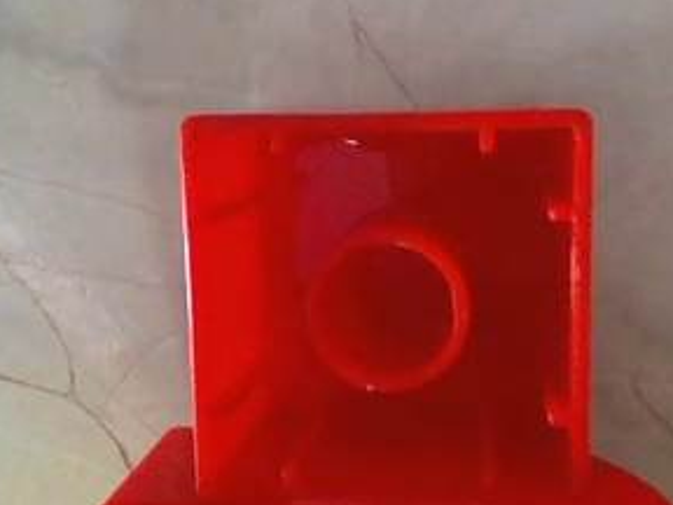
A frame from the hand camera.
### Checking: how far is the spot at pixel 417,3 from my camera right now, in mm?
Around 90 mm

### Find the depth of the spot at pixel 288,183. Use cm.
Around 8.3 cm

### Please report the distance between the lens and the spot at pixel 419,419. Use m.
Around 0.083 m

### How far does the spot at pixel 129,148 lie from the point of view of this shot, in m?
Around 0.097 m

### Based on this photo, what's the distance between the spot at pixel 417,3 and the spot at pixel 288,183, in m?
Around 0.023 m

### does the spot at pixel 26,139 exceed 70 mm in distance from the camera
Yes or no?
Yes

